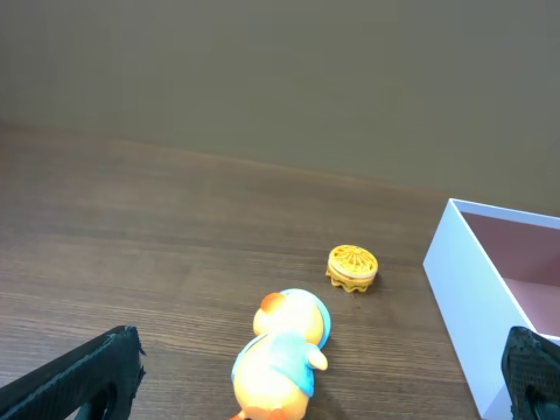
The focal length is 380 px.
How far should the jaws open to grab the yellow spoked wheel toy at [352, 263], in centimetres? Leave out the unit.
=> 4.7
